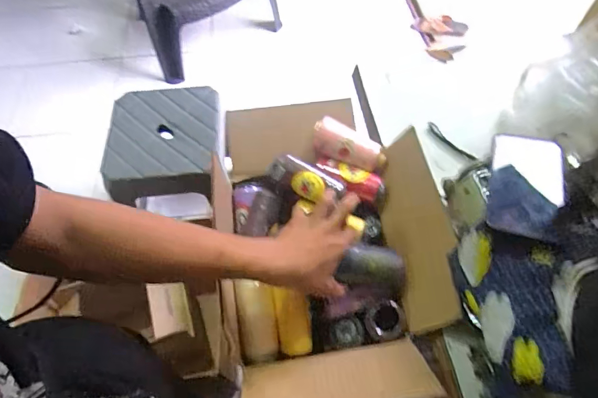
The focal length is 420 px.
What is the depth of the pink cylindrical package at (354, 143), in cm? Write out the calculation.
Opposite edges: (313, 134), (385, 157)
True size: about 11.9 cm
Size in the image = sqrt((385 - 313)^2 + (157 - 134)^2) = 76 px
Depth = focal length * true size / size in the image = 420 * 11.9 / 76 = 65.8 cm
